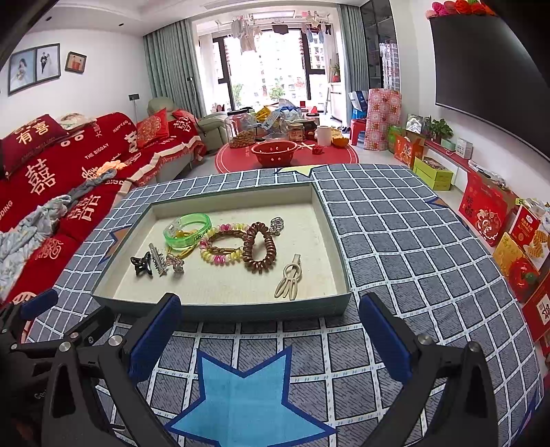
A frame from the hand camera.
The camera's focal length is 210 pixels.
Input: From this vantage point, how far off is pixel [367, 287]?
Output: Maybe 0.200 m.
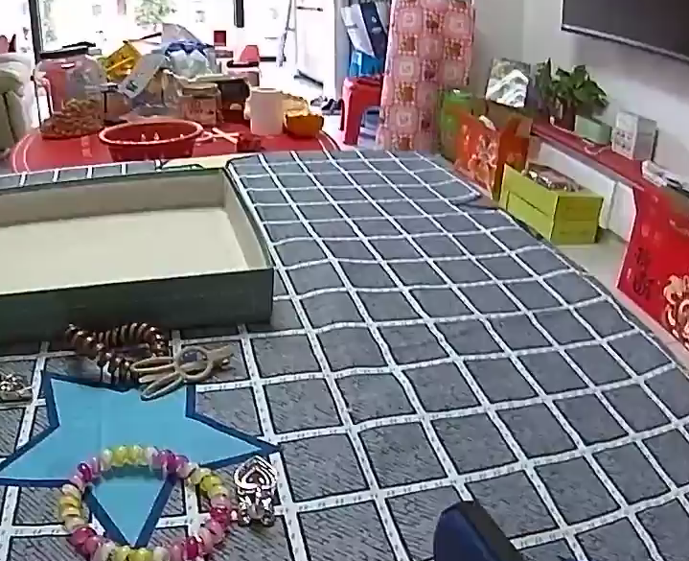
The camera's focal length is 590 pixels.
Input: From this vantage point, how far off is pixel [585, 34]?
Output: Maybe 2.156 m.
